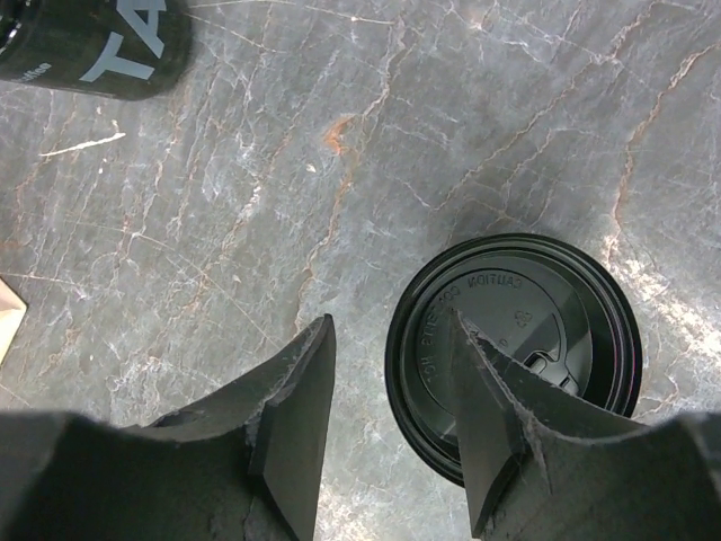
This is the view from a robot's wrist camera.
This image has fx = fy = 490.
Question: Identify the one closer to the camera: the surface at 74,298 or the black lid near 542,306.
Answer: The black lid near 542,306.

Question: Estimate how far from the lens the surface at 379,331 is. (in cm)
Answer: About 23.9 centimetres.

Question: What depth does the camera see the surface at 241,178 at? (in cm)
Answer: About 26.2 centimetres.

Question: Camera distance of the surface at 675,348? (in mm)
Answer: About 190 millimetres.

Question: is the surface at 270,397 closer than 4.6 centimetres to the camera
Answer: No.

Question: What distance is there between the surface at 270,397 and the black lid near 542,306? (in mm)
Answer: About 121 millimetres.

